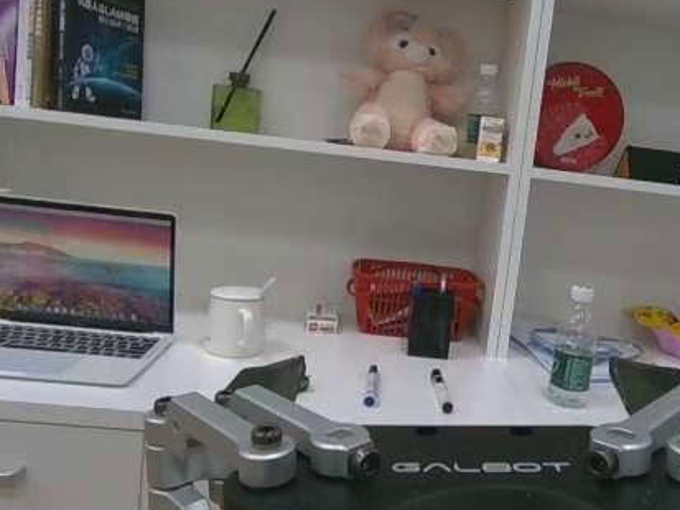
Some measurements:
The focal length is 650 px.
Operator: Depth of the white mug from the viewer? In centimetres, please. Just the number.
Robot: 97.4
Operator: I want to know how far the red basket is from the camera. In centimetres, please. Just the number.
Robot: 117.5
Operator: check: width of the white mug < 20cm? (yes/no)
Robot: Yes
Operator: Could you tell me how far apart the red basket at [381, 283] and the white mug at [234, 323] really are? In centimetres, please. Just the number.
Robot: 29.1
